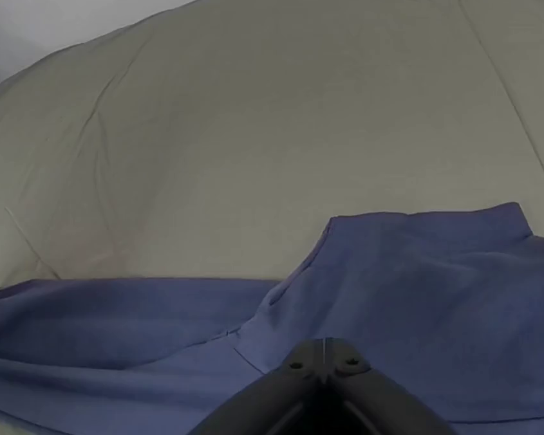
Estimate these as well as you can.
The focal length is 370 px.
1. Need depth of pixel x=480, y=264 from the camera.
[A] 11 cm
[B] 22 cm
B
2. Between pixel x=355, y=202 and pixel x=428, y=285, how far is it?
[A] 6 cm
[B] 11 cm
[C] 2 cm
[D] 3 cm
B
3. 80 cm: is pixel x=371, y=92 farther than that from the camera?
[A] Yes
[B] No
B
4. the depth at pixel x=485, y=175?
[A] 28 cm
[B] 17 cm
[C] 11 cm
A
5. distance camera pixel x=428, y=285
[A] 39 cm
[B] 23 cm
B
6. Pixel x=288, y=63 closer than pixel x=100, y=215?
[A] Yes
[B] No
B
7. Depth reading at pixel x=355, y=202?
[A] 31 cm
[B] 52 cm
[C] 88 cm
A
8. Give me the direct distance from pixel x=485, y=175 to pixel x=480, y=264.
[A] 42 cm
[B] 87 cm
[C] 10 cm
[D] 21 cm
C
